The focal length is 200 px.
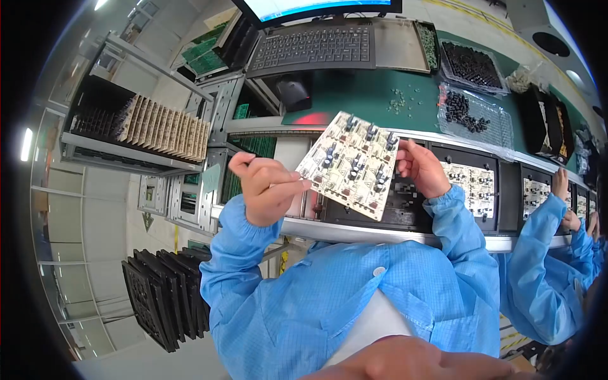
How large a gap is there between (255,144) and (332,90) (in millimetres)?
479

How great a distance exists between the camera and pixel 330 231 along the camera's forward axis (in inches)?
19.41

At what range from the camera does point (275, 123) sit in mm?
544

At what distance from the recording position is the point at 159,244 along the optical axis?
5.536 ft

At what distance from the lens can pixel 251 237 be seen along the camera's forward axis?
1.003 feet

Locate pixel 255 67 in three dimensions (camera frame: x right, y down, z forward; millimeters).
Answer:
(-145, -299, 386)

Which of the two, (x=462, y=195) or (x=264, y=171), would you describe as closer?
(x=264, y=171)

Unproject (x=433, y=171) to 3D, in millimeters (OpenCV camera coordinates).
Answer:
(217, -36, 312)

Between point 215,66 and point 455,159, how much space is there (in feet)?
3.194

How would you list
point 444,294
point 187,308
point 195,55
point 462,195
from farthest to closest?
1. point 195,55
2. point 187,308
3. point 462,195
4. point 444,294

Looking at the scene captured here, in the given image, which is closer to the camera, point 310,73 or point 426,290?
point 426,290

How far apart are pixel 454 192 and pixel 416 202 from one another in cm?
14.4

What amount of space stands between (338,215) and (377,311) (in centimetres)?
28.7

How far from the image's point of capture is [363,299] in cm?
21.6

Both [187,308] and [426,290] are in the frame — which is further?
[187,308]

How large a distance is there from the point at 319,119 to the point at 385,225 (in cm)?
33.6

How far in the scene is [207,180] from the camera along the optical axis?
2.132 feet

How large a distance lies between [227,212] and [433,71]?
0.660m

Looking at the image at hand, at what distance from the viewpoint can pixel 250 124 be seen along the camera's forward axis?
565 mm

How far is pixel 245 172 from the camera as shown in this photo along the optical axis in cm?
25.8

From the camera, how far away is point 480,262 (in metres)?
0.278

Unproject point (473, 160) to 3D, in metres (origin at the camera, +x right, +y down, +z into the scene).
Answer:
(0.437, -0.085, 0.403)

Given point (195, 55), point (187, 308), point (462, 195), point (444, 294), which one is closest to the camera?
point (444, 294)
